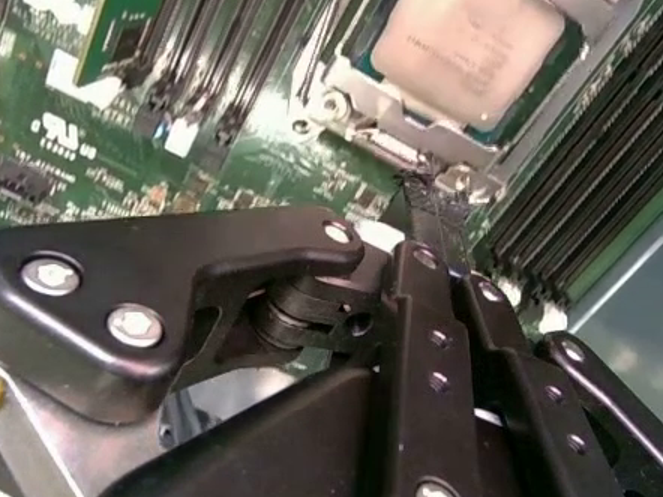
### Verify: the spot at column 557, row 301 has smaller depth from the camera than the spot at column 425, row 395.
No.

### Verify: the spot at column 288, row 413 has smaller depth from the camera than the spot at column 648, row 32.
Yes.

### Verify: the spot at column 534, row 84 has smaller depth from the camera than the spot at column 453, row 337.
No.

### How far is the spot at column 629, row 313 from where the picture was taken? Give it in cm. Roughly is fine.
19cm.

